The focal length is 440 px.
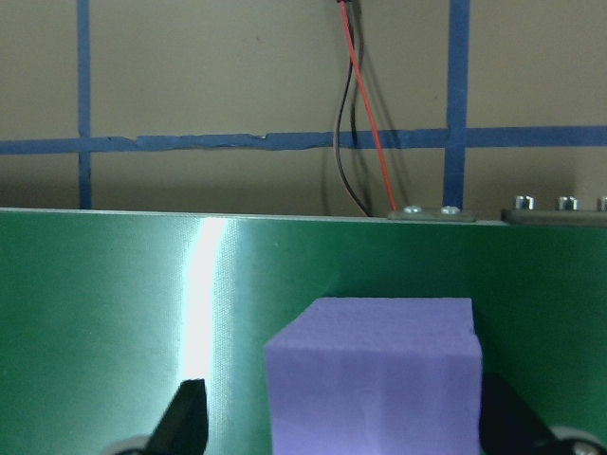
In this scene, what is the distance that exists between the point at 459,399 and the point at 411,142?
0.146 metres

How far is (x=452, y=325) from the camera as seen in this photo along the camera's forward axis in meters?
0.147

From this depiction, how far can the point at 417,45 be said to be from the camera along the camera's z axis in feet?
0.767

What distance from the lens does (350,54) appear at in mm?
240

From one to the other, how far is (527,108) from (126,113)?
0.784ft

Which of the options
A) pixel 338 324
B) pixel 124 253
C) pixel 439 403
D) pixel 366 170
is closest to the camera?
pixel 439 403

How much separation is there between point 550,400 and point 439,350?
2.76 inches

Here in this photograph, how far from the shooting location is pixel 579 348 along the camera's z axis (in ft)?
0.526

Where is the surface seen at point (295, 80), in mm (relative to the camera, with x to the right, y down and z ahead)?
(-7, -85, 253)

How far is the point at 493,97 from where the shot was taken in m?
0.225

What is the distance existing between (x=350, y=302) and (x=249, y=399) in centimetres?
6.8

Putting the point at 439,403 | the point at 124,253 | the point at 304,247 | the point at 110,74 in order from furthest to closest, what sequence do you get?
the point at 110,74 → the point at 124,253 → the point at 304,247 → the point at 439,403

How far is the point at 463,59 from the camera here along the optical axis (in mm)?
228

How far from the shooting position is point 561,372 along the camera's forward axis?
0.163m

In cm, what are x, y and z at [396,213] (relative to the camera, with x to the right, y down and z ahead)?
(4.9, -0.7, 23.9)

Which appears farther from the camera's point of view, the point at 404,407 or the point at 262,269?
the point at 262,269

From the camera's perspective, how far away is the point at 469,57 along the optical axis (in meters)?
0.227

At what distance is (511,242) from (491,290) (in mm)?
20

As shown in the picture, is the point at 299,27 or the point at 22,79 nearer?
the point at 299,27

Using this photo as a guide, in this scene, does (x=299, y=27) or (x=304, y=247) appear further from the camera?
(x=299, y=27)

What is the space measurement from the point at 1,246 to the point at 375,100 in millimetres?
216

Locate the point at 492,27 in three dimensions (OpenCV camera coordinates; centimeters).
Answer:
(9.4, -10.1, 22.3)

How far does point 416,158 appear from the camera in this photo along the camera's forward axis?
0.780 ft
